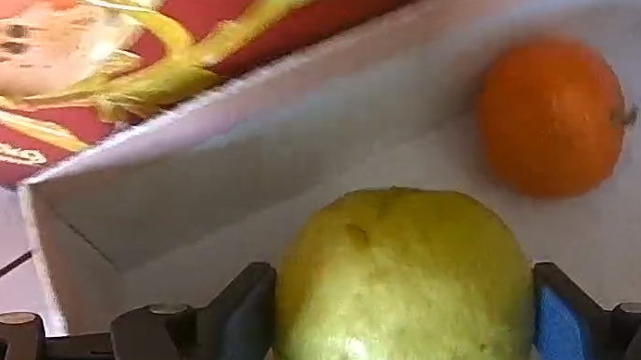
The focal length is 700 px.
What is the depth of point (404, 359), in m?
0.115
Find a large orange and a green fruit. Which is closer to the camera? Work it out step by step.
Large orange: at (552, 105), depth ≈ 16.8 cm
Green fruit: at (403, 290), depth ≈ 11.9 cm
Compare the depths: 11.9 < 16.8
Answer: green fruit
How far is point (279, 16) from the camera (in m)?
0.139
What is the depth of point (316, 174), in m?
0.176
